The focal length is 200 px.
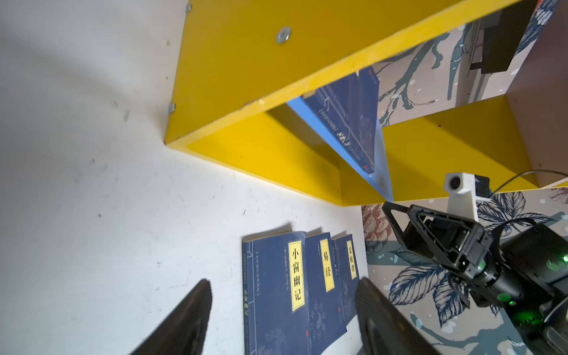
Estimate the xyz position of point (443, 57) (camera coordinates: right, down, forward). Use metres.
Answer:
(0.460, -0.309, 0.570)

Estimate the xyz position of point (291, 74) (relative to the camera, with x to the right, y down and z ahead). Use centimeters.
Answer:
(0.5, -5.4, 11.7)

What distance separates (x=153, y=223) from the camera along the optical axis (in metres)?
0.173

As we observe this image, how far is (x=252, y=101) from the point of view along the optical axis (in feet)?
0.434

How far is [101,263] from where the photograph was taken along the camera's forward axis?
0.463 feet

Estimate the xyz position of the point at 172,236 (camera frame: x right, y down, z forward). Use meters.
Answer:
(-0.102, 0.054, 0.185)

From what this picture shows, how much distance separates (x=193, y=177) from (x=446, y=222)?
0.344 meters

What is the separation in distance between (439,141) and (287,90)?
52.9 cm

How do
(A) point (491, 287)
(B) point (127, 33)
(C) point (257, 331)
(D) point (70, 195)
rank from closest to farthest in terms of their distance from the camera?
(D) point (70, 195) → (B) point (127, 33) → (C) point (257, 331) → (A) point (491, 287)

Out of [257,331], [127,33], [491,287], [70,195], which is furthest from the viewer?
[491,287]

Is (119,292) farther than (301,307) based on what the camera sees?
No

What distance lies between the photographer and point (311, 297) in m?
0.353

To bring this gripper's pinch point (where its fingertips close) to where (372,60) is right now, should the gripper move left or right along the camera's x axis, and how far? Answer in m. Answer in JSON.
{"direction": "right", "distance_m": 0.046}

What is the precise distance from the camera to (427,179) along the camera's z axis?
483mm

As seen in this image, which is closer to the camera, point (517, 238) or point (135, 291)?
point (135, 291)

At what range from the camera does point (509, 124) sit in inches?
16.70

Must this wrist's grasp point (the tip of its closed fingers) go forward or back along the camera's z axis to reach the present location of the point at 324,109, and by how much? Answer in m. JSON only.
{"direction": "forward", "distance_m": 0.049}

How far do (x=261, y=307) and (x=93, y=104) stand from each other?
259 mm

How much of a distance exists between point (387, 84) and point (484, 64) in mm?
282

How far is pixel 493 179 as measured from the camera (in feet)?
1.373

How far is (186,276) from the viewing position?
19.0 centimetres

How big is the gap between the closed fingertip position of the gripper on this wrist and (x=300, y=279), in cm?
25.6

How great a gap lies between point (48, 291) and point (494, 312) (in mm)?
949

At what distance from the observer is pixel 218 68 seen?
0.549 feet

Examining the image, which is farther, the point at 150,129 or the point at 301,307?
the point at 301,307

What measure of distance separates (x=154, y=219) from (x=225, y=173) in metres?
0.095

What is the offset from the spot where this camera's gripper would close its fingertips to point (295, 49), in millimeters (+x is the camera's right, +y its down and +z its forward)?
(8, -121, 26)
